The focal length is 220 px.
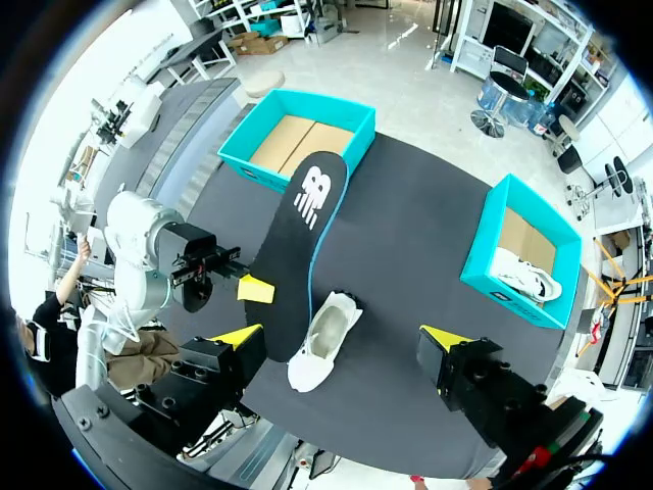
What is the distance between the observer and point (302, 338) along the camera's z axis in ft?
0.76

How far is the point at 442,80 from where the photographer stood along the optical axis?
1.59m

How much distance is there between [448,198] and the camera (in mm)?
554

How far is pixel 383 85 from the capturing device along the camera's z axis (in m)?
1.63

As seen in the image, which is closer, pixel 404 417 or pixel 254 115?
pixel 404 417

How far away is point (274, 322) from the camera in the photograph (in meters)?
0.24

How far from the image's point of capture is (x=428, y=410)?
0.45 m

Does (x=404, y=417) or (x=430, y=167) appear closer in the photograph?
(x=404, y=417)

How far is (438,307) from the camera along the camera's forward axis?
507 millimetres

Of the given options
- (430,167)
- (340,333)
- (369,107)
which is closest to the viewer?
(340,333)

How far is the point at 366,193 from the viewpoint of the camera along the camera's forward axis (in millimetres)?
581

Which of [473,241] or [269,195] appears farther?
[269,195]

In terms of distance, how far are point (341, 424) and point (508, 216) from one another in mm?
803

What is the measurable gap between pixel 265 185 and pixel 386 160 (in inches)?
14.69

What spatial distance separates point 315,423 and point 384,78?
2626 millimetres

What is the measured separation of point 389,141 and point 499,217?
403 mm

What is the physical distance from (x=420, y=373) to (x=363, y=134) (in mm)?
653

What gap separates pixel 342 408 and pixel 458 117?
2214mm

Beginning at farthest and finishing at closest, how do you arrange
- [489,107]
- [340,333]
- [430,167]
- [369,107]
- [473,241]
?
[489,107], [430,167], [473,241], [369,107], [340,333]

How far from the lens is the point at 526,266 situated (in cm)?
40.1

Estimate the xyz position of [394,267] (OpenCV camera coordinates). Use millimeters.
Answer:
(132, 43, 538)

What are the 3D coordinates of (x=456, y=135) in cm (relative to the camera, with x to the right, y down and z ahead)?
(97.1, -98.8, 144.7)

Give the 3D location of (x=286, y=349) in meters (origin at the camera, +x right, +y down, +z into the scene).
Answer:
(-0.070, 0.122, 0.241)
